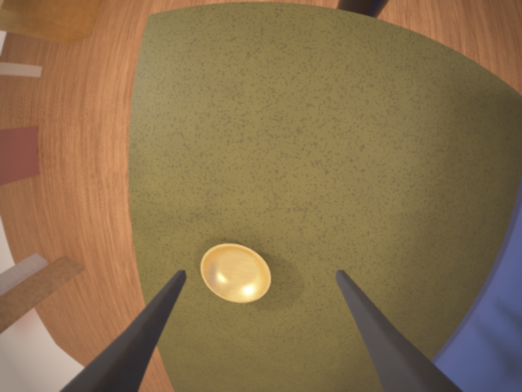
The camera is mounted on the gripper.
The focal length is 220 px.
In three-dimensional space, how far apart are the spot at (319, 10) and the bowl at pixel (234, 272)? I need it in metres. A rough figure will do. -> Somewhere around 0.34 m.
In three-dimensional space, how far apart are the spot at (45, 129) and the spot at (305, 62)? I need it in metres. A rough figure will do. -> Somewhere around 2.17 m.
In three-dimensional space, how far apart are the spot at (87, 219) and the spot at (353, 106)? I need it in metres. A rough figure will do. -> Somewhere around 1.80 m.
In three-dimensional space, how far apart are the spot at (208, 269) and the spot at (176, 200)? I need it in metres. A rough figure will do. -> Somewhere around 0.10 m.
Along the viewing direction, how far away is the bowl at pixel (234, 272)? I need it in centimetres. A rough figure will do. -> 28 cm from the camera.
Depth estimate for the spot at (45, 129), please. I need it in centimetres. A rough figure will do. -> I'd estimate 118 cm.
